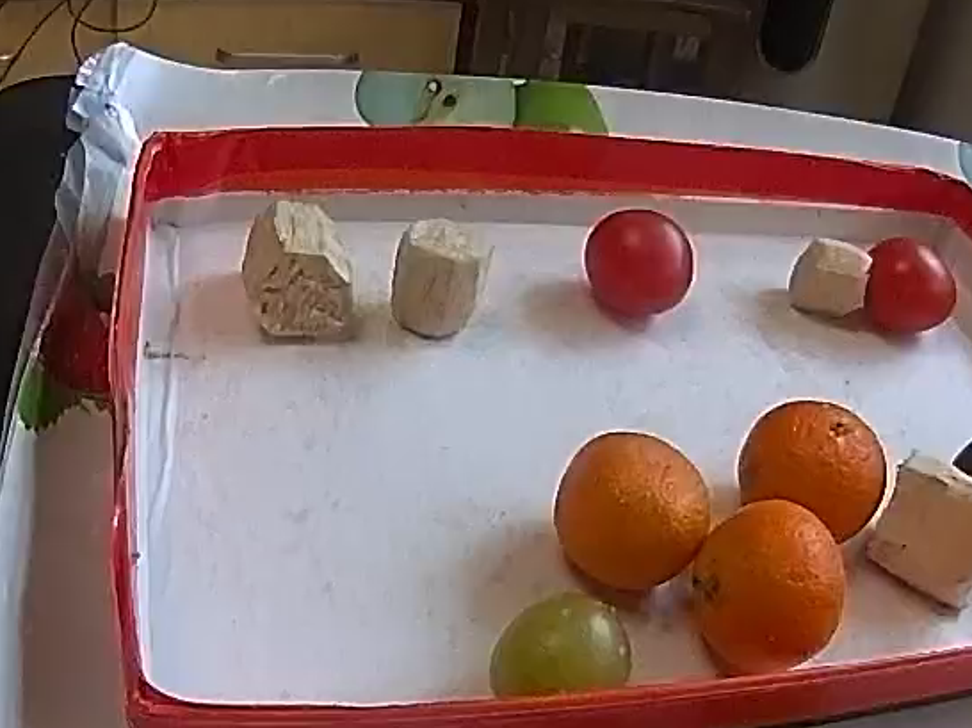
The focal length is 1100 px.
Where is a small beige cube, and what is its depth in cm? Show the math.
Position in the image: (294, 273)
Edges: (298, 202), (298, 339)
Span in the image = 339 - 202 = 137 px
True span ≈ 3.8 cm
Distance from the camera = focal length × true span / span in the image = 1100 × 3.8 / 137 = 30.5 cm
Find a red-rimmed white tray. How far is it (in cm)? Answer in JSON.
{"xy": [333, 529], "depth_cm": 24.6}
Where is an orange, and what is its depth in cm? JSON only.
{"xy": [768, 570], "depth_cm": 21.3}
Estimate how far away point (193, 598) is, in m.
0.228
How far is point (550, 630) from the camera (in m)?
0.204
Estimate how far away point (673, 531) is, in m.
0.226
